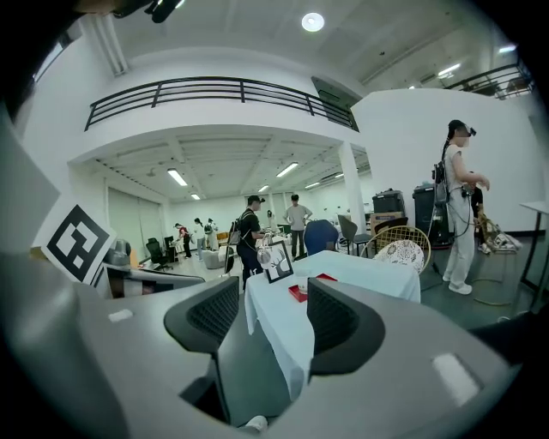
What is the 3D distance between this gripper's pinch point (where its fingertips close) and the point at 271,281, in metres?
0.588

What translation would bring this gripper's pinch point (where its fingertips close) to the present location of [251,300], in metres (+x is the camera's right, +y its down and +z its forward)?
(-0.118, 0.442, 0.573)

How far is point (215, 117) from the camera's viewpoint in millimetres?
1465

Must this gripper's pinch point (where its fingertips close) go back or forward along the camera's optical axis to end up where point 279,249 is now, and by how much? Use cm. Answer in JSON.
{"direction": "forward", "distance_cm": 59.8}

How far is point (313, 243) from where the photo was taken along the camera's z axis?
143.4 cm

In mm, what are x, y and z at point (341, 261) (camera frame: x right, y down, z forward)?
(399, 266, 682)

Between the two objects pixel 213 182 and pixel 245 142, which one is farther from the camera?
pixel 213 182

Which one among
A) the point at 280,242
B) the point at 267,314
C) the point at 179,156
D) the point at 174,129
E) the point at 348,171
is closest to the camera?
the point at 267,314

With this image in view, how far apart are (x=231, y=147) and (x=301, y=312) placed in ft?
9.803

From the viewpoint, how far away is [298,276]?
51.0 cm

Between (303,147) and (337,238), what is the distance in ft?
8.600

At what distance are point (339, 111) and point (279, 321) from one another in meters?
4.359

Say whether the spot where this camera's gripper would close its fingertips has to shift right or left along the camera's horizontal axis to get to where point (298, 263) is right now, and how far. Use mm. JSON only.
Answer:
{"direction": "right", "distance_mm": 168}

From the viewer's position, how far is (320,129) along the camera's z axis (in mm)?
2155

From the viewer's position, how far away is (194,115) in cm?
135.1

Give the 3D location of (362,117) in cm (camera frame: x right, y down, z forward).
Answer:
(228.0, -251.6, 245.6)

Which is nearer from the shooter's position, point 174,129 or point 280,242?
point 280,242

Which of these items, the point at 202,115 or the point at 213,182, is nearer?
the point at 202,115

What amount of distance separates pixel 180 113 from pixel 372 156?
12.729ft

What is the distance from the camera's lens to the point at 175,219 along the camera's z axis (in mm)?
4636

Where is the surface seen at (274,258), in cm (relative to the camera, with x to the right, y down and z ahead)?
(1.0, 22.7, 67.7)

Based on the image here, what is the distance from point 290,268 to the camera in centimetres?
68.5

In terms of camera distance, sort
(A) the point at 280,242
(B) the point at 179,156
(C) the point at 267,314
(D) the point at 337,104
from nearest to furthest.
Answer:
(C) the point at 267,314, (A) the point at 280,242, (B) the point at 179,156, (D) the point at 337,104

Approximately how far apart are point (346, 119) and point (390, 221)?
3.075 metres

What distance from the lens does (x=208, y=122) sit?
4.695ft

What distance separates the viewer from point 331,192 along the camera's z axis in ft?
15.920

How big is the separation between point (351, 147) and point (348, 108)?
1825 mm
